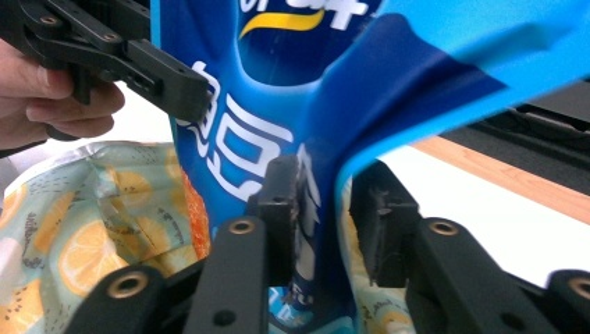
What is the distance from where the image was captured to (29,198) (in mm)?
153

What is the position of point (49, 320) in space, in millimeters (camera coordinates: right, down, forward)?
(-107, 68, 132)

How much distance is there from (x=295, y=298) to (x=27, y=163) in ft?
1.21

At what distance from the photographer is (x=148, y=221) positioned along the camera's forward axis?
0.21 meters

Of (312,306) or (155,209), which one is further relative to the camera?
(155,209)

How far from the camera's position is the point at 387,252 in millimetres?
79

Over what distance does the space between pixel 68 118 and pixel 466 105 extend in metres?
0.22

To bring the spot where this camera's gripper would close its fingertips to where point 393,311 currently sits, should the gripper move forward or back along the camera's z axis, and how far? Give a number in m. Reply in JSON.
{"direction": "forward", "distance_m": 0.050}

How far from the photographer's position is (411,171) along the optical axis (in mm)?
342

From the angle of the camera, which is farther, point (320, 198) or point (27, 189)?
point (27, 189)

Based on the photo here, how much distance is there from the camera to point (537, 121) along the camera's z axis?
68.17 inches

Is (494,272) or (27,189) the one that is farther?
(27,189)

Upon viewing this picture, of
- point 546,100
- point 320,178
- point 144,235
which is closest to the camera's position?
point 320,178

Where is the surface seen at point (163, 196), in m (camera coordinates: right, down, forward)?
(-0.093, 0.021, 0.215)

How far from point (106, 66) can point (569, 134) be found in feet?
7.12

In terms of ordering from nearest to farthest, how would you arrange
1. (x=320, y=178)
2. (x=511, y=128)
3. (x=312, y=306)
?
(x=320, y=178) → (x=312, y=306) → (x=511, y=128)

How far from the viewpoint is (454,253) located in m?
0.06

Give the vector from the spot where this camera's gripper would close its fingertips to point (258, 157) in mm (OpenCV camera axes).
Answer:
(-22, -10, 1)

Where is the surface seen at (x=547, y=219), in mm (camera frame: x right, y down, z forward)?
(243, 50, 288)

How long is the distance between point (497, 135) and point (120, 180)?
6.122ft

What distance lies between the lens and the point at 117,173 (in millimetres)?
191

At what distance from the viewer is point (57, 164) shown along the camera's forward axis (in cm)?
16.7

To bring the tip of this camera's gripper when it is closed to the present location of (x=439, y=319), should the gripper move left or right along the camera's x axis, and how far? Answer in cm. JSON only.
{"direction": "right", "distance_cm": 2.1}

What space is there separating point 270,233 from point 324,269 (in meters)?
0.02

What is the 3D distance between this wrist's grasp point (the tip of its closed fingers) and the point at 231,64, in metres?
0.06

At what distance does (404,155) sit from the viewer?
1.201ft

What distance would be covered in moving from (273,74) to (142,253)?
0.541ft
